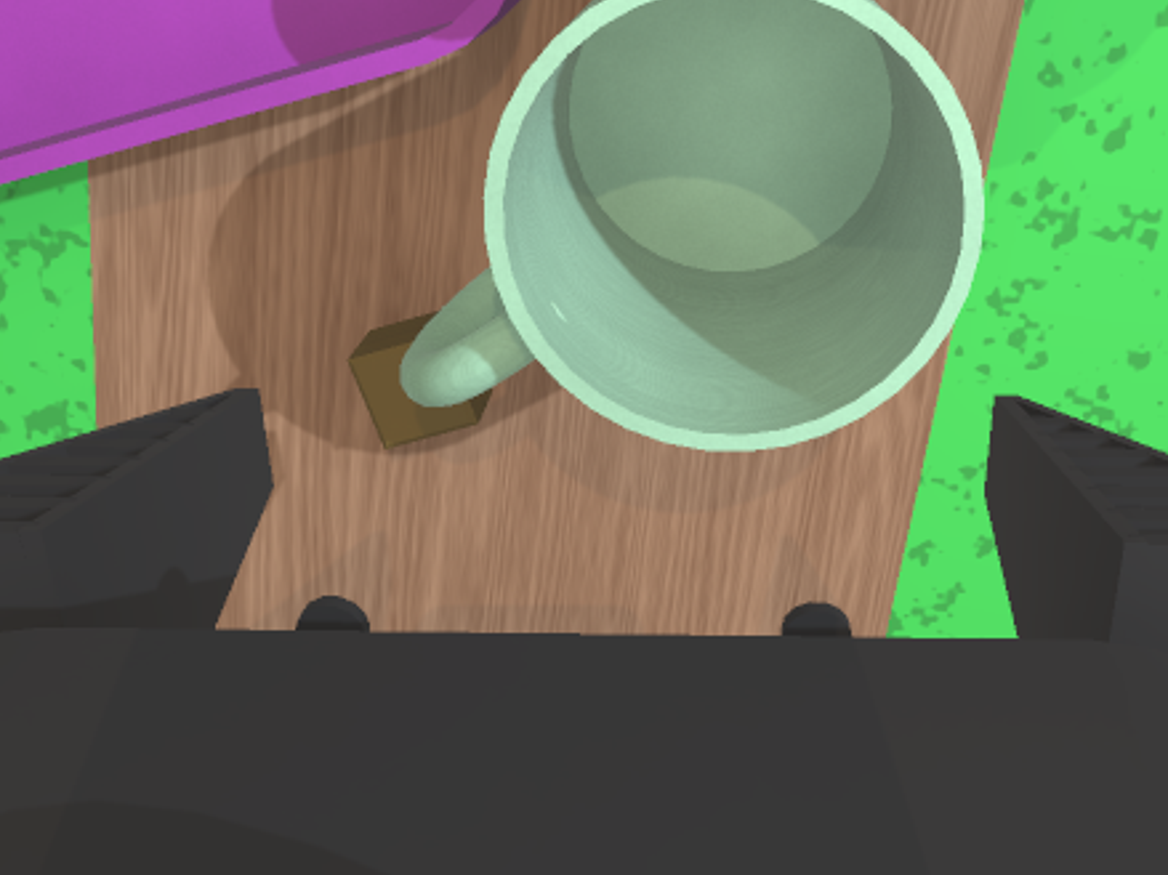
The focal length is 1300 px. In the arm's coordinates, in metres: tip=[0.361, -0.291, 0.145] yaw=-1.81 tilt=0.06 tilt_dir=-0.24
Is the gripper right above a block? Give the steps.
Block: pixel (389, 397)
Spot straight below the gripper: (675, 149)
Offset right in the image: about -0.063 m
Offset up in the image: about -0.053 m
Image right, in the arm's axes = (cos(yaw), sin(yaw)) = (cos(-1.81), sin(-1.81)) = (-0.237, -0.972)
Image up, in the arm's axes = (-sin(yaw), cos(yaw)) = (0.972, -0.237)
Move = offset right * image right + offset up * image up = -0.063 * (-0.237, -0.972) + (-0.053) * (0.972, -0.237) = (-0.037, 0.074) m
New position = tip + move = (0.361, -0.291) + (-0.037, 0.074) = (0.324, -0.217) m
Distance to move = sqrt((-0.037)^2 + 0.074^2) = 0.083 m
Lined up (within 0.02 m)? 0.083 >= 0.02, so no
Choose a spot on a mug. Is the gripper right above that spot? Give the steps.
Mug: pixel (719, 206)
Spot straight below the gripper: (675, 149)
Offset right in the image: about 0.010 m
Offset up in the image: about -0.013 m
Image right, in the arm's axes = (cos(yaw), sin(yaw)) = (cos(-1.81), sin(-1.81)) = (-0.237, -0.972)
Image up, in the arm's axes = (-sin(yaw), cos(yaw)) = (0.972, -0.237)
Move = offset right * image right + offset up * image up = 0.010 * (-0.237, -0.972) + (-0.013) * (0.972, -0.237) = (-0.015, -0.007) m
New position = tip + move = (0.361, -0.291) + (-0.015, -0.007) = (0.346, -0.298) m
Distance to move = sqrt((-0.015)^2 + (-0.007)^2) = 0.017 m
Lined up (within 0.02 m)? 0.017 < 0.02, so yes
